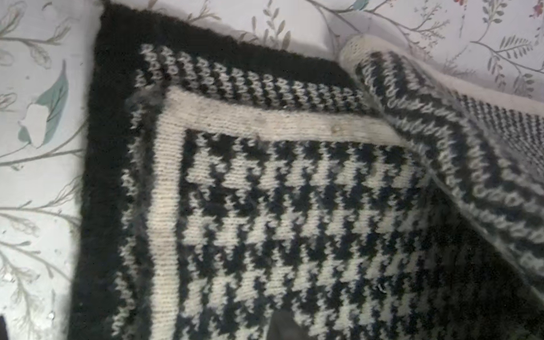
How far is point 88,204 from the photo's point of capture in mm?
152

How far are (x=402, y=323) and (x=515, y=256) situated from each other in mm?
105

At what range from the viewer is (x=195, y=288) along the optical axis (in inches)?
7.42

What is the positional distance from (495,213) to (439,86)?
0.199 feet

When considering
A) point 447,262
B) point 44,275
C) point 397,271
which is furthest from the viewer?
point 447,262

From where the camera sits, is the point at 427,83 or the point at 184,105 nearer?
the point at 184,105

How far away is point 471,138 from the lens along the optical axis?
211mm

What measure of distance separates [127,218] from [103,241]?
0.046 feet

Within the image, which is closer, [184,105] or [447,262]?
[184,105]

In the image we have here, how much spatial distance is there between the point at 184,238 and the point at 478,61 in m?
0.242

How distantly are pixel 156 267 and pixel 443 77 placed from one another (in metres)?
0.221

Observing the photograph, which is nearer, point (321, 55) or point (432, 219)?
point (321, 55)

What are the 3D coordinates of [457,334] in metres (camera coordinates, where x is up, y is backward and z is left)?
(-0.104, -0.340, -0.119)

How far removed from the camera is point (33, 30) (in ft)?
0.404

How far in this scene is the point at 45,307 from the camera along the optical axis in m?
0.150

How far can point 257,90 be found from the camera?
0.195m

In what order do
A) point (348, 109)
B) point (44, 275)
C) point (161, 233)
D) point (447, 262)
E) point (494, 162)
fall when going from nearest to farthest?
point (44, 275)
point (161, 233)
point (494, 162)
point (348, 109)
point (447, 262)

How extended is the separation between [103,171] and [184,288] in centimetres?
6.5

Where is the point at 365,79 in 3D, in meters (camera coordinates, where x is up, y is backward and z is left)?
(0.047, -0.229, -0.046)

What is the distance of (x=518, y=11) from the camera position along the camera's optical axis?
1.092 ft

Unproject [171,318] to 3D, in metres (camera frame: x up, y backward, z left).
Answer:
(-0.063, -0.178, 0.047)

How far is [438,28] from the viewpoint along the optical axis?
0.279 metres

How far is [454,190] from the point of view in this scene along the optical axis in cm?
21.6
